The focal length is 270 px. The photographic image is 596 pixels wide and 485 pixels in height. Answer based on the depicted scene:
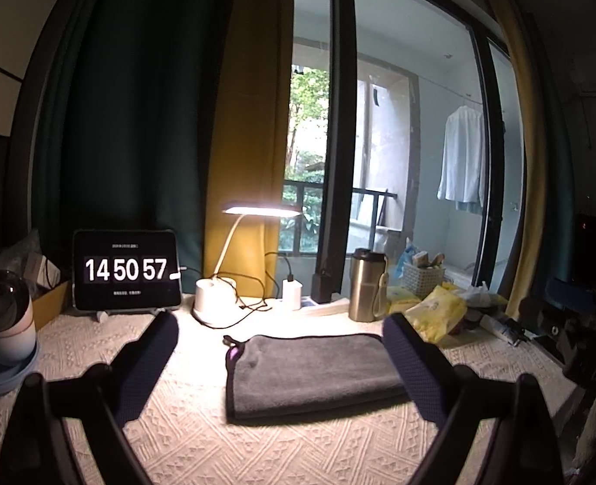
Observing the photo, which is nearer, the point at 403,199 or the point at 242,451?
the point at 242,451

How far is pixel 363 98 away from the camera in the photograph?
2.307 m

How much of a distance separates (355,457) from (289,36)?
2.500 feet

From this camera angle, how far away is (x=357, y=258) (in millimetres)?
585

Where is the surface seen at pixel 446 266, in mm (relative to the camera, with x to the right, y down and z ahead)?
(1478, 236, 2350)

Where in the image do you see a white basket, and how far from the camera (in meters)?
(420, 280), 0.649 meters

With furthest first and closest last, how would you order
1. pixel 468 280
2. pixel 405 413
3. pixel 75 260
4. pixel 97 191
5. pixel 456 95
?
pixel 456 95
pixel 468 280
pixel 97 191
pixel 75 260
pixel 405 413

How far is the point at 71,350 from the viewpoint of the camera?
29.2 cm

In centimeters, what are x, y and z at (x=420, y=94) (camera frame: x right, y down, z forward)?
(125.7, -146.3, 215.9)

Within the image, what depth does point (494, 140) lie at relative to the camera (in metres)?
0.931

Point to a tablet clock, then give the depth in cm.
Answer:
(126, 271), 47.8 cm

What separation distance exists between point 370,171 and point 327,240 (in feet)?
7.443

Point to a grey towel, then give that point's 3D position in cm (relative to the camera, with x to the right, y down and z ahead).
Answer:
(310, 372), at (2.2, 20.2, 37.9)

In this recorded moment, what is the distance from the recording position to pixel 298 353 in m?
0.431

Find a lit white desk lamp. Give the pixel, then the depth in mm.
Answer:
(215, 296), 534 mm

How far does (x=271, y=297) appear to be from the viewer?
65.6 centimetres

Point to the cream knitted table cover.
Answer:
(236,460)

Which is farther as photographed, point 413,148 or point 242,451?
point 413,148

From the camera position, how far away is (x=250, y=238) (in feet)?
1.906

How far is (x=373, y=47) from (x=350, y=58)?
1.861 m

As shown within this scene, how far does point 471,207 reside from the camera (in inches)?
68.94

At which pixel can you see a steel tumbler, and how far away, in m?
(367, 285), 0.576 m

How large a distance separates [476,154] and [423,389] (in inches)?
81.36
